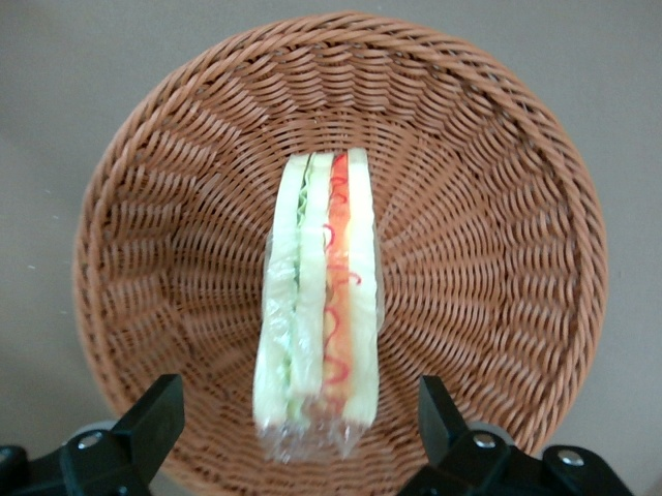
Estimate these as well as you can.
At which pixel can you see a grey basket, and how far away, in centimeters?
I can't find the grey basket in this picture.
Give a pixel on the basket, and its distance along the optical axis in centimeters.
(497, 207), 25.7 centimetres
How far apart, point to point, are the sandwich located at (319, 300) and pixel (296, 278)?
Best guess: 1.5 centimetres.
